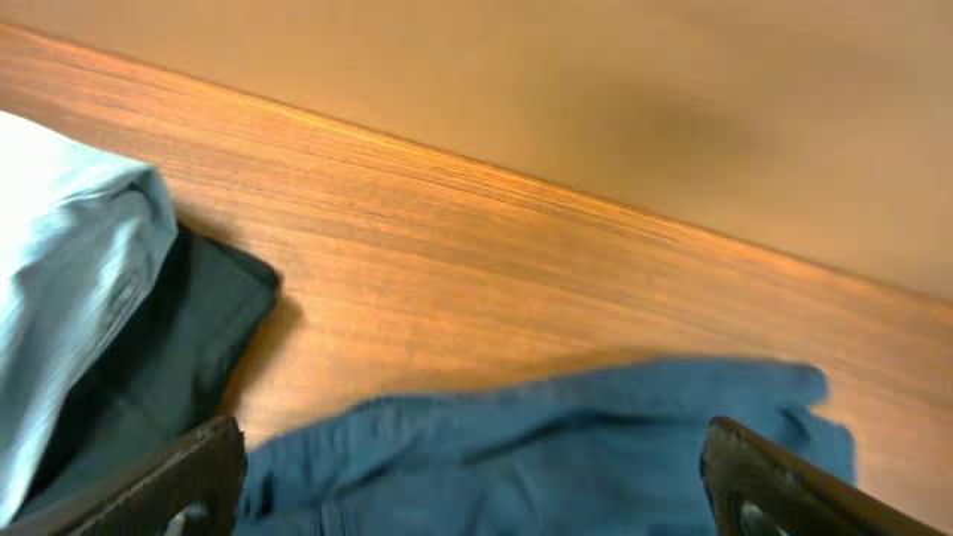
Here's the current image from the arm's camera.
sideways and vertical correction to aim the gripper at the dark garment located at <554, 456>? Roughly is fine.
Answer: right by 5 centimeters and down by 16 centimeters
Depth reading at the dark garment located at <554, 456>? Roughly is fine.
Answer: approx. 30 centimeters
